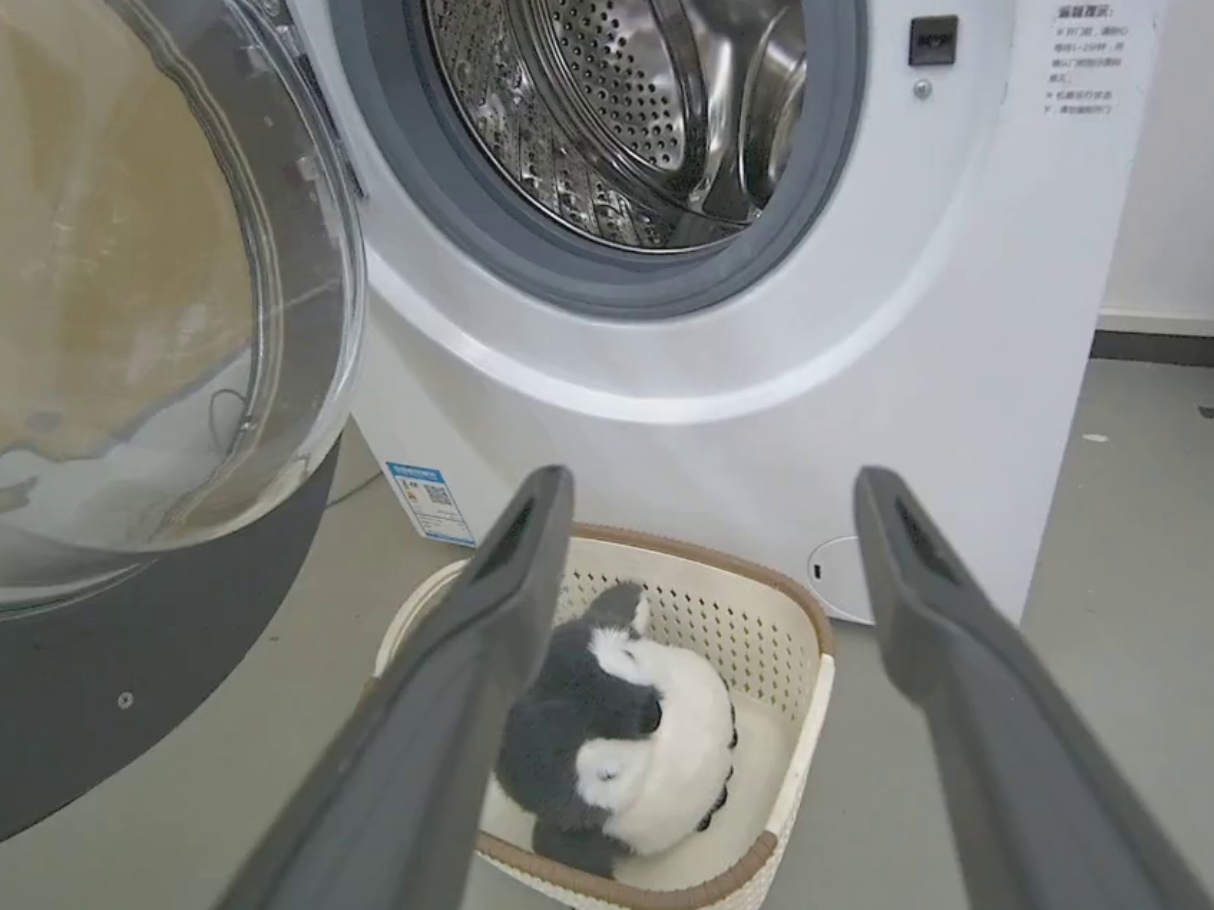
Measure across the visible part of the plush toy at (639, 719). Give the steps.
Real size ≈ 15.3 cm
Edge pixels: (524, 808), (711, 666)
Size in pixels = √((711 - 524)² + (808 - 666)²) = 235 px
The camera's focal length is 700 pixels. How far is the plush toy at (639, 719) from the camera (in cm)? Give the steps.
Depth = focal length × real size / size in pixels = 700 × 15.3 / 235 = 45.6 cm
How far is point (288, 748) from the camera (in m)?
0.63
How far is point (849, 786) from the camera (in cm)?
54.0
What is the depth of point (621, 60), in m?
0.75
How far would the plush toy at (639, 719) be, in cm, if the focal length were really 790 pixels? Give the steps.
Depth = focal length × real size / size in pixels = 790 × 15.3 / 235 = 51.4 cm
